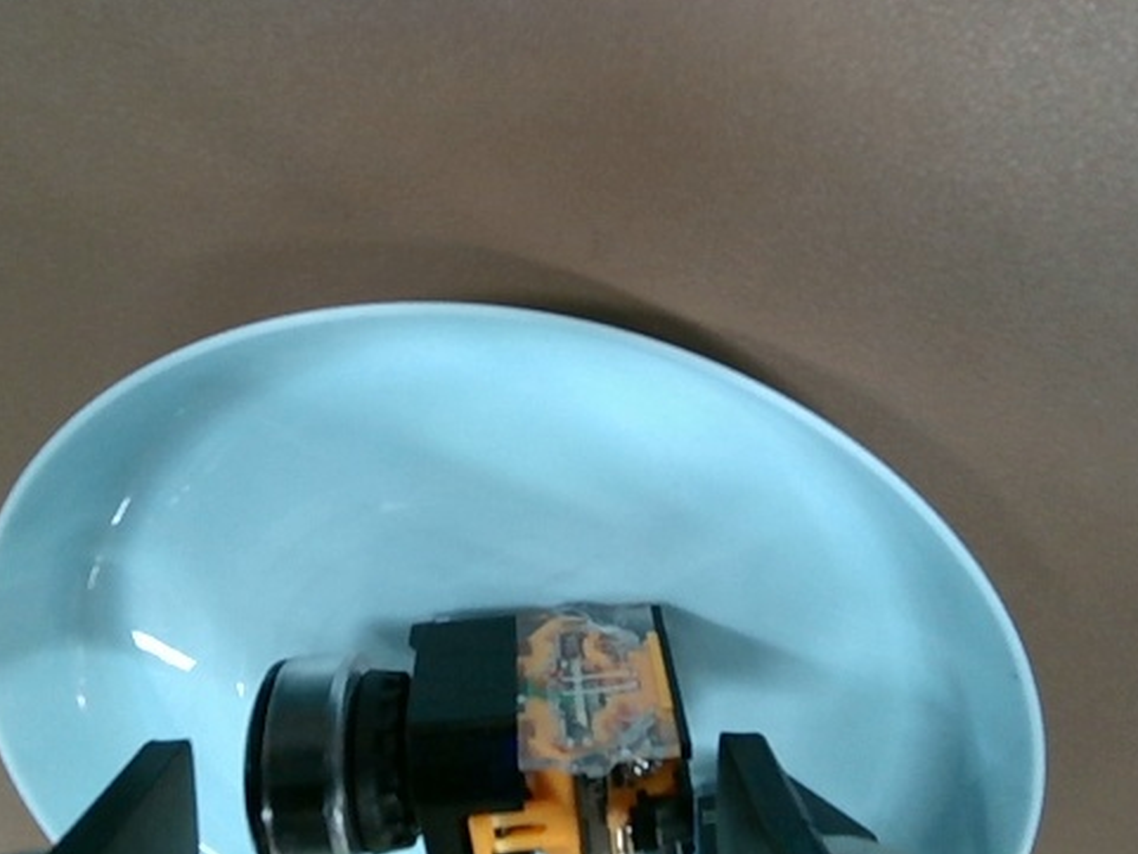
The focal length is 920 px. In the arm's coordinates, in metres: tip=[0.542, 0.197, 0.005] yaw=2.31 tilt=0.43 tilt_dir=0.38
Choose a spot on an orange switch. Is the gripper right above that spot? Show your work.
Orange switch: pixel (535, 746)
Going straight down, the gripper lands at: (477, 694)
Gap right in the image: about 0.016 m
Gap up in the image: about 0.028 m, after correcting for the viewing angle (in raw pixels, the point is below the landing spot)
Image right, in the arm's axes = (cos(yaw), sin(yaw)) = (cos(2.31), sin(2.31)) = (-0.674, 0.739)
Image up, in the arm's axes = (-sin(yaw), cos(yaw)) = (-0.739, -0.674)
Move = gap right * image right + gap up * image up = 0.016 * (-0.674, 0.739) + 0.028 * (-0.739, -0.674) = (-0.031, -0.007) m
New position = tip + move = (0.542, 0.197) + (-0.031, -0.007) = (0.511, 0.190) m
Length of the move = sqrt((-0.031)^2 + (-0.007)^2) = 0.032 m
Lined up (within 0.02 m)? 0.032 >= 0.02, so no
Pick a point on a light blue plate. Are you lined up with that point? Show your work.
Light blue plate: pixel (464, 448)
Going straight down, the gripper lands at: (477, 694)
Gap right in the image: about 0.000 m
Gap up in the image: about 0.057 m
Image right, in the arm's axes = (cos(yaw), sin(yaw)) = (cos(2.31), sin(2.31)) = (-0.674, 0.739)
Image up, in the arm's axes = (-sin(yaw), cos(yaw)) = (-0.739, -0.674)
Move = gap right * image right + gap up * image up = 0.000 * (-0.674, 0.739) + 0.057 * (-0.739, -0.674) = (-0.042, -0.038) m
New position = tip + move = (0.542, 0.197) + (-0.042, -0.038) = (0.500, 0.159) m
Length of the move = sqrt((-0.042)^2 + (-0.038)^2) = 0.057 m
Lined up (within 0.02 m)? 0.057 >= 0.02, so no
